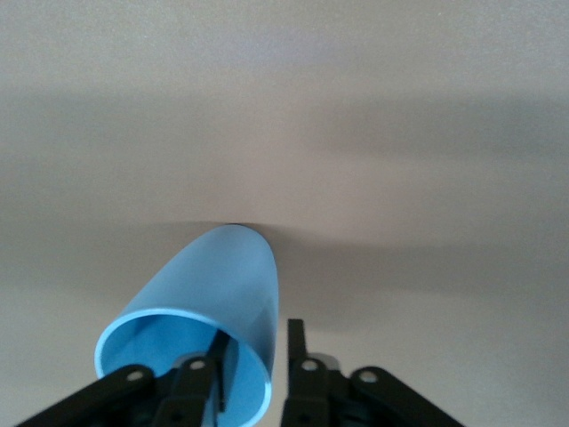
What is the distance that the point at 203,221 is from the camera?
233 mm

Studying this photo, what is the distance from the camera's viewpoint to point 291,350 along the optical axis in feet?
0.42

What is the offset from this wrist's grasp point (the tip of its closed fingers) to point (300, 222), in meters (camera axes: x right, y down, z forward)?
(0.020, -0.055, 0.063)

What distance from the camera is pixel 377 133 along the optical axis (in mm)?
199

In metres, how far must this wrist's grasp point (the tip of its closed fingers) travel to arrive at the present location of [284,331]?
0.11

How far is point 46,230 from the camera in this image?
249 mm

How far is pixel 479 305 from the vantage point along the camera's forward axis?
0.24 meters

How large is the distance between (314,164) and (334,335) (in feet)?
0.45

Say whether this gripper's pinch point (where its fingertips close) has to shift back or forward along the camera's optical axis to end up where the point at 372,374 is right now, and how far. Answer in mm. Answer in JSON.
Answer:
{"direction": "back", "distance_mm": 55}

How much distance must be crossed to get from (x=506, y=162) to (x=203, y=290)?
0.597ft

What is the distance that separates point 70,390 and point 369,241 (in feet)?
1.02

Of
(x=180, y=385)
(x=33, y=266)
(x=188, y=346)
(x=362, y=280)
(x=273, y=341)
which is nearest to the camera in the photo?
(x=180, y=385)

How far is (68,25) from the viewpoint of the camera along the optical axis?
19.1 centimetres

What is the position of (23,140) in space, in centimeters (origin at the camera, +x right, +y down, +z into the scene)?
(-17.1, -4.8, 22.2)

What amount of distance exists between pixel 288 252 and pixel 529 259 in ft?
0.52

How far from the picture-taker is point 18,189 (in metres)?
0.24

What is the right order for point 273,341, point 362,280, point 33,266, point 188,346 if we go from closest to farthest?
point 273,341 → point 188,346 → point 362,280 → point 33,266

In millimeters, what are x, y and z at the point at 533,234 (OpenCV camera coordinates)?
(155, 12, 214)

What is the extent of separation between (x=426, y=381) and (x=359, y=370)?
0.649 ft

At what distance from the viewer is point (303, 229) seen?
0.23 m

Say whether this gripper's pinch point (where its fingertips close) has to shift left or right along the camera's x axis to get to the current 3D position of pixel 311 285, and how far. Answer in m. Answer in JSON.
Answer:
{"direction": "right", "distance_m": 0.029}

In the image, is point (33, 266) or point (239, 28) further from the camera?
point (33, 266)

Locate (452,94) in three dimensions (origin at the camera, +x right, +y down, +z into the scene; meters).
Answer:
(0.091, -0.065, 0.186)

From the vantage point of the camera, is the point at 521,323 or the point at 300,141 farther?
the point at 521,323

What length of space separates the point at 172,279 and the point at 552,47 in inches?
8.65

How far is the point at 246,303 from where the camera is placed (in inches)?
6.05

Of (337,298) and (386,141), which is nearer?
(386,141)
